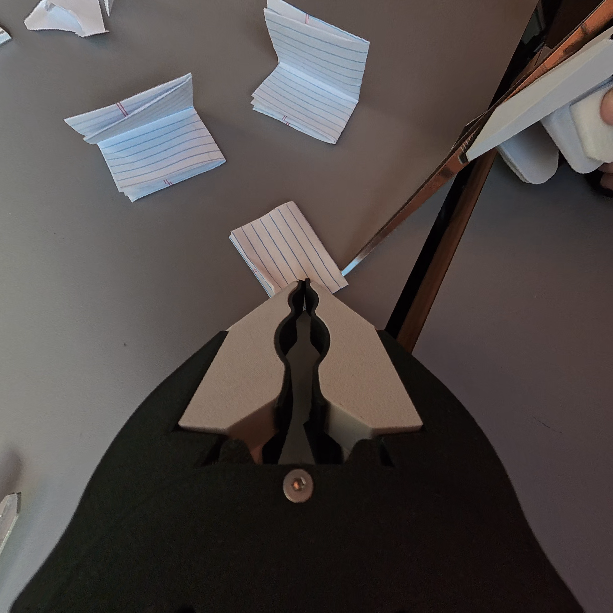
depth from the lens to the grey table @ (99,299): 142mm.
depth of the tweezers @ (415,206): 155mm.
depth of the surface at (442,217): 181mm.
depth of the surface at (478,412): 151mm.
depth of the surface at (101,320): 140mm.
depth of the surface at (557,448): 151mm.
